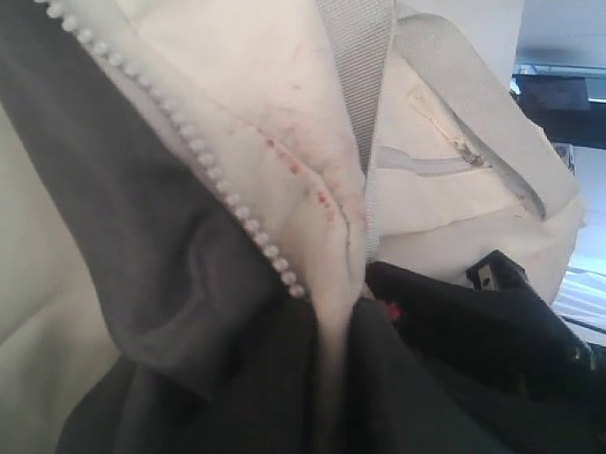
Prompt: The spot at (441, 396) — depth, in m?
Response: It's about 0.082 metres away.

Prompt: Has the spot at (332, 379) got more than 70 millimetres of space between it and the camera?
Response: yes

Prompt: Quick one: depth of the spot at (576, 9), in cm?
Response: Looks like 221.9 centimetres.

